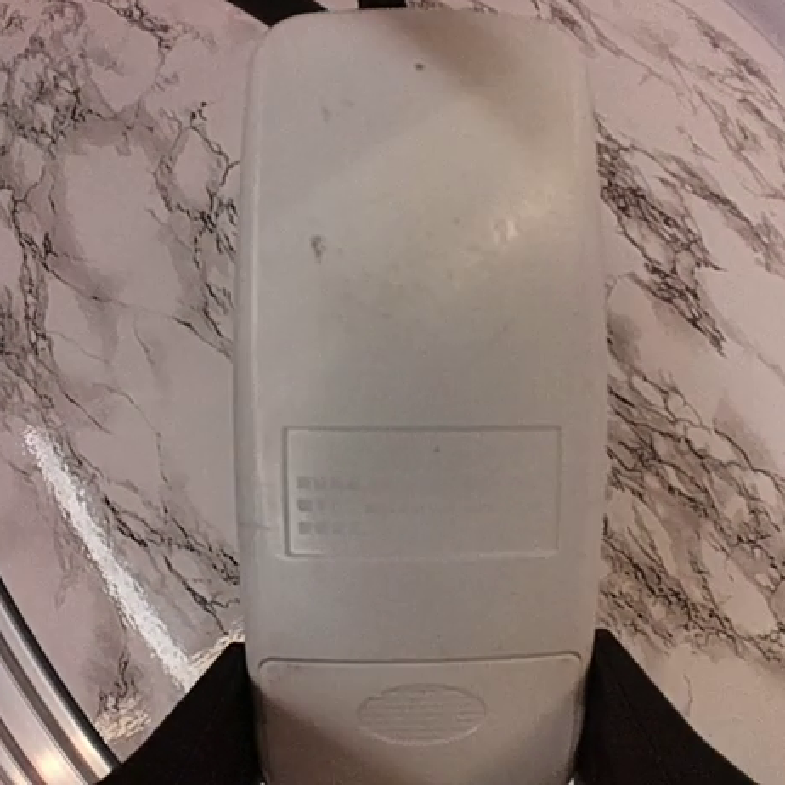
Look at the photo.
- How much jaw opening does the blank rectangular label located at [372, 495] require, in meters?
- The blank rectangular label located at [372, 495]: about 0.018m.
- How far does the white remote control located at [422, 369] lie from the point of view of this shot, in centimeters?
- Somewhere near 7.7cm.
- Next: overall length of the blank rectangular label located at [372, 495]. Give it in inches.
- I'd put the blank rectangular label located at [372, 495] at 1.5in.
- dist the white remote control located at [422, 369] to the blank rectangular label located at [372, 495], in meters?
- Around 0.018m.
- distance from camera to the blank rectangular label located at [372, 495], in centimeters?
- Roughly 7.7cm.
